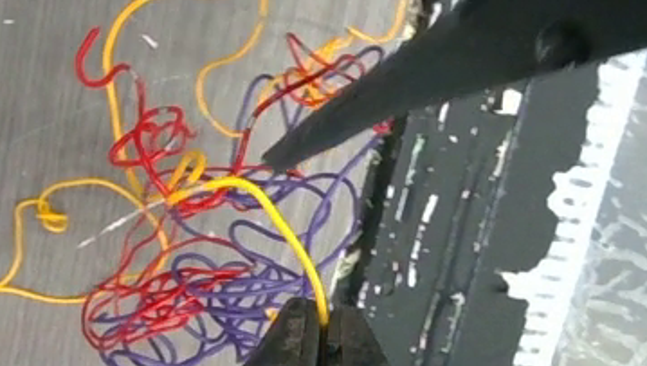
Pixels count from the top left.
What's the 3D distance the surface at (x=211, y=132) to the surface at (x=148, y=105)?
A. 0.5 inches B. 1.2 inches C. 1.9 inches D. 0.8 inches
B.
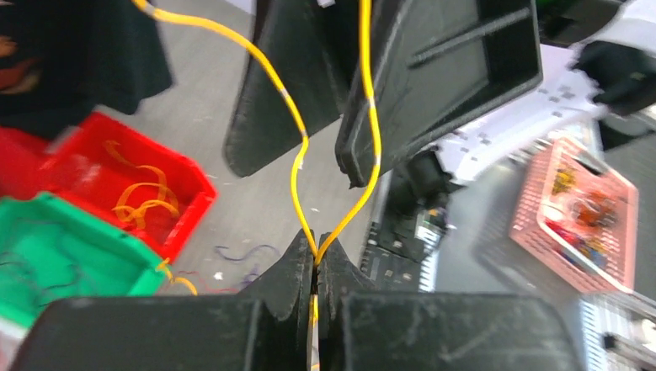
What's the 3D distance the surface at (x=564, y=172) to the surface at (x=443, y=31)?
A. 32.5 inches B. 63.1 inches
A.
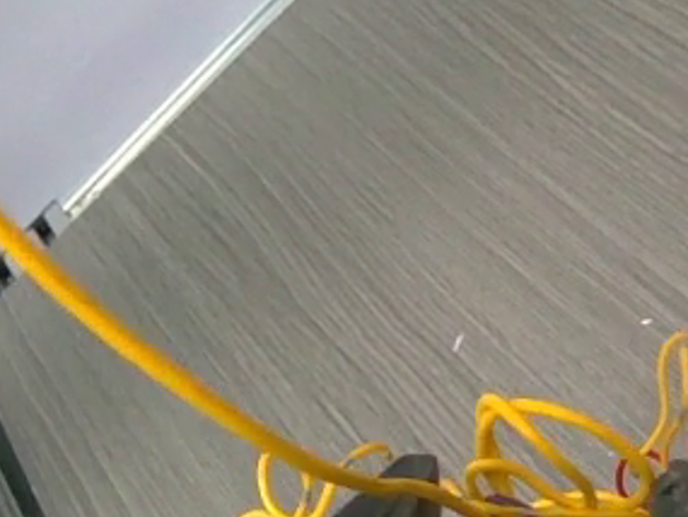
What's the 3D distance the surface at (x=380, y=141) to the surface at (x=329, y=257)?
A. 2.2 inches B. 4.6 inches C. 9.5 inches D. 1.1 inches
A.
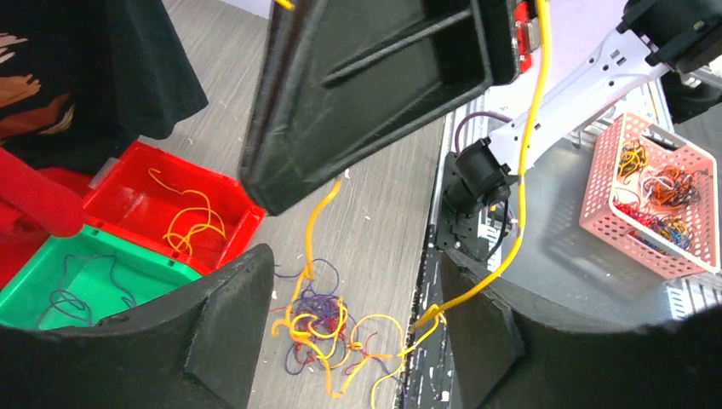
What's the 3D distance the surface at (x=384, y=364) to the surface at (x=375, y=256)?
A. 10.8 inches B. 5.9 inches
B.
